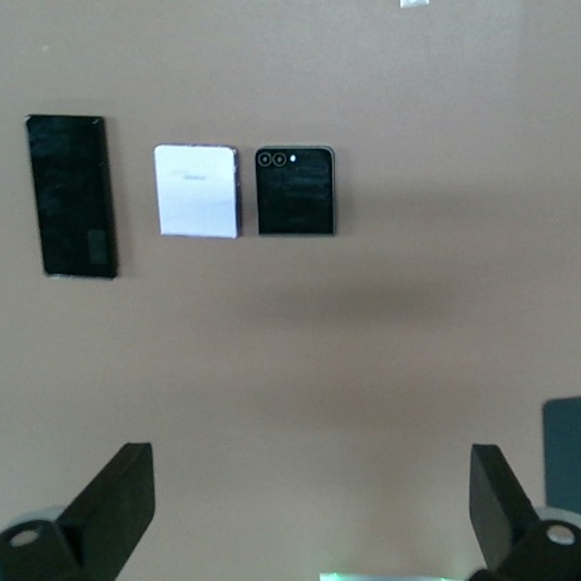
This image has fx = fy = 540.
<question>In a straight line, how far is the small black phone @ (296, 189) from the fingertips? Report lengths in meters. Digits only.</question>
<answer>0.366</answer>
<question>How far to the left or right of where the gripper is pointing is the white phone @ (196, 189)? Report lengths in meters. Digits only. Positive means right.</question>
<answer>-0.129</answer>
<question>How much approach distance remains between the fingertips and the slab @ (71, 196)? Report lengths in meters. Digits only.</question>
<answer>0.356</answer>
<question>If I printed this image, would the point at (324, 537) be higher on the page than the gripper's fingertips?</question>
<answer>no</answer>
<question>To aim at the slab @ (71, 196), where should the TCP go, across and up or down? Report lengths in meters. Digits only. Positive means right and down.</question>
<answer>(-0.253, -0.086)</answer>
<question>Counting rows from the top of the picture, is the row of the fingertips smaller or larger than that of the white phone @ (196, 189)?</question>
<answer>larger</answer>
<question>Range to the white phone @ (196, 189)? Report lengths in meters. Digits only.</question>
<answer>0.499</answer>
